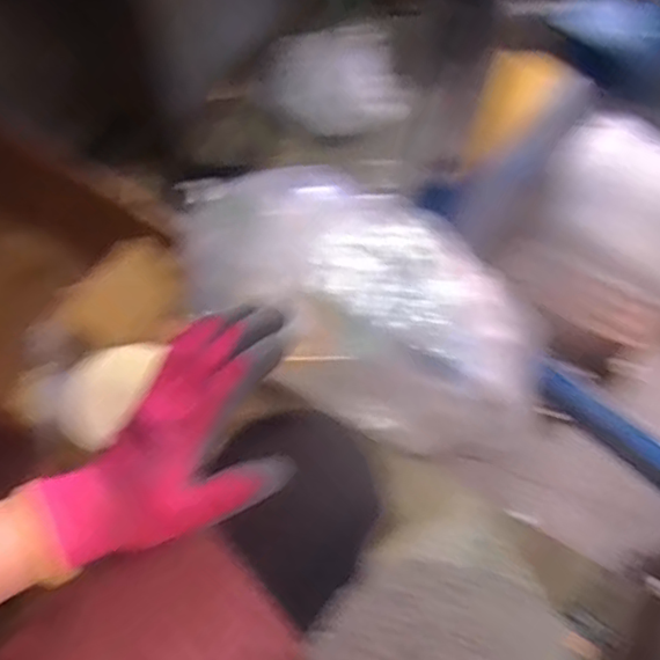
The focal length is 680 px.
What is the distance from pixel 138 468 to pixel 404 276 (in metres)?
0.377

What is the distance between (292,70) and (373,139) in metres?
0.190

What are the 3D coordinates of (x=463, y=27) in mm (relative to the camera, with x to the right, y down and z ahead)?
(228, -516, 1151)

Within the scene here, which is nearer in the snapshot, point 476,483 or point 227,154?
point 476,483

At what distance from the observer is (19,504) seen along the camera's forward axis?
394 millimetres

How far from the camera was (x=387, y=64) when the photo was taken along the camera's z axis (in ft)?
3.968

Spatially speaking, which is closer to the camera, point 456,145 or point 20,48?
point 20,48

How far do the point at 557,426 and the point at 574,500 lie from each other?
116 mm

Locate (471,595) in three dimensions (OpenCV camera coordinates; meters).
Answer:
(0.143, 0.267, 0.680)

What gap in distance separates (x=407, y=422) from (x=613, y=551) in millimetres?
332

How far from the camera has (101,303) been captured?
2.663 ft

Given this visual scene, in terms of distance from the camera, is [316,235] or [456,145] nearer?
[316,235]

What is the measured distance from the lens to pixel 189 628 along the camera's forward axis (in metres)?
0.394

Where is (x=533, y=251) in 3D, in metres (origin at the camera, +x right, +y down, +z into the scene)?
(0.333, -0.128, 1.106)

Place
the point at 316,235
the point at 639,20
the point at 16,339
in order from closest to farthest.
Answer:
the point at 639,20 < the point at 316,235 < the point at 16,339

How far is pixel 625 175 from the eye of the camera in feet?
3.935

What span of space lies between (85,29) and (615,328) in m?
0.863

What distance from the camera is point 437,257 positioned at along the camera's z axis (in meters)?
0.697

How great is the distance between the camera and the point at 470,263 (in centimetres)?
70.8

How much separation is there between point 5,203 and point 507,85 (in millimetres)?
802

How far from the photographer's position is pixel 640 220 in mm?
1194

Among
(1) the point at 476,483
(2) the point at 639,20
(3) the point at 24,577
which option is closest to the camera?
(3) the point at 24,577

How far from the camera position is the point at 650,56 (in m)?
0.488
